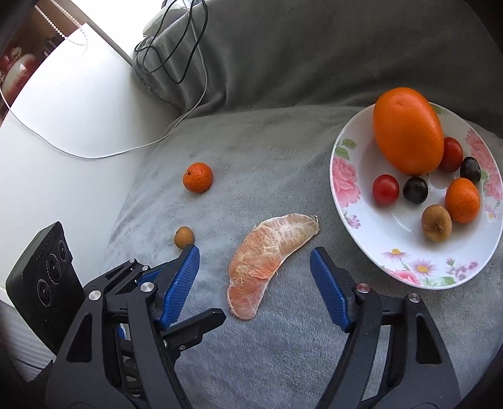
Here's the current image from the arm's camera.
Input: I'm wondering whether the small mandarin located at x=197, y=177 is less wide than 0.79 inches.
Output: No.
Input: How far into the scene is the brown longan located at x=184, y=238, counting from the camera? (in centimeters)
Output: 21.6 centimeters.
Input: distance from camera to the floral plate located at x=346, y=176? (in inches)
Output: 5.7 inches.
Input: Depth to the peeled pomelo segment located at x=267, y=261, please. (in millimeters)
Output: 154 millimeters.
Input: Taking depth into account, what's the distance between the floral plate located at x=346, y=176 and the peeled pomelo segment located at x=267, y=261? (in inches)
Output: 3.8 inches.
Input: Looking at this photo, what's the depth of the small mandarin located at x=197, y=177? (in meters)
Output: 0.238 meters.
